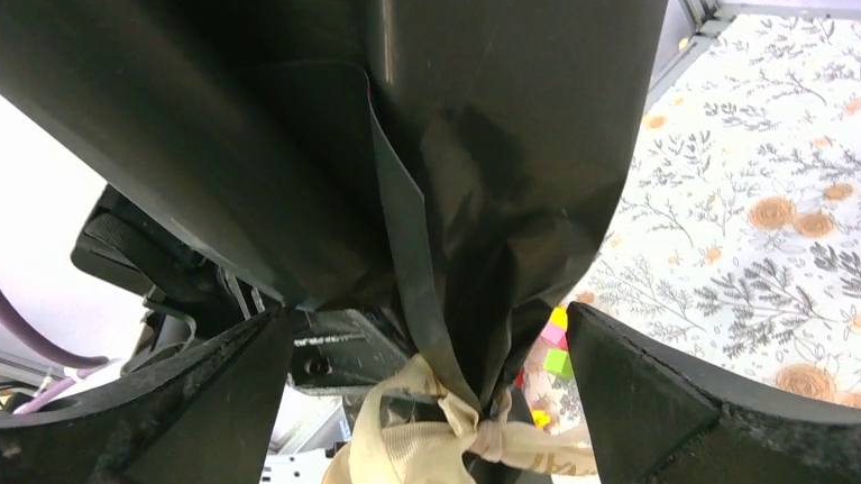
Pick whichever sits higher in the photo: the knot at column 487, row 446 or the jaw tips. the jaw tips
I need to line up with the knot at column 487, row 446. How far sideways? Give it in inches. 0.7 right
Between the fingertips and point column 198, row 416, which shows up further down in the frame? point column 198, row 416
